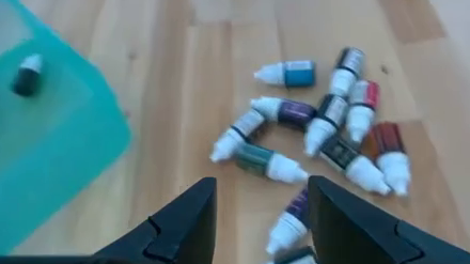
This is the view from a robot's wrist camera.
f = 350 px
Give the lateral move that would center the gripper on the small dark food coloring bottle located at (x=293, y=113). 3.2 cm to the right.
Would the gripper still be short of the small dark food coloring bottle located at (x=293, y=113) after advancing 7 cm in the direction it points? Yes.
